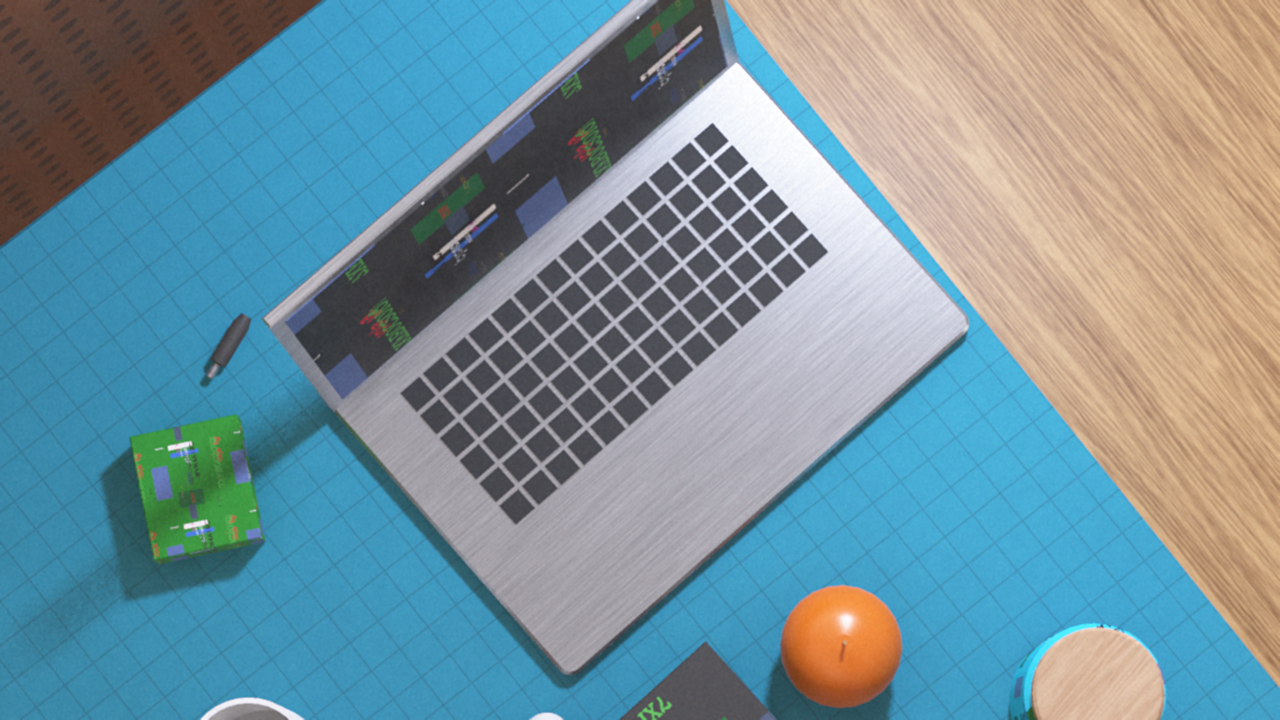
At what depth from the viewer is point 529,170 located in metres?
2.405

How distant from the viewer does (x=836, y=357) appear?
2504mm

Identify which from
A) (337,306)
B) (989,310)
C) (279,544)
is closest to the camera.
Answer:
(337,306)

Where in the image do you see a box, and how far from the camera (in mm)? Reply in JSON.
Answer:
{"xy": [197, 489], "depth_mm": 2473}

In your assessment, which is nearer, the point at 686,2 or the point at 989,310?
the point at 686,2

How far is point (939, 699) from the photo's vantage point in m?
2.489

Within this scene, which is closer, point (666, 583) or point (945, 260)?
point (666, 583)

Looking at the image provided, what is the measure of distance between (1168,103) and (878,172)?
0.821 feet

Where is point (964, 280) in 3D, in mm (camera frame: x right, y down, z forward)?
(270, -66, 3299)

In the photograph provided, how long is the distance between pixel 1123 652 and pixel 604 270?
412 millimetres

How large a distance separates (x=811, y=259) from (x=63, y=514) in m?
0.500

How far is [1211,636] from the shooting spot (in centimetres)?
249.4

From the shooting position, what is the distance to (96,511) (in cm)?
250.3

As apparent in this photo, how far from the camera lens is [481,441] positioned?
8.192 feet

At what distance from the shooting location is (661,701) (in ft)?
7.898

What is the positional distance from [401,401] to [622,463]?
14.5 centimetres

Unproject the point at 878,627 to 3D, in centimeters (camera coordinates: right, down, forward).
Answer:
(14.6, 16.4, 243.1)

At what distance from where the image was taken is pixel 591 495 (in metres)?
2.493
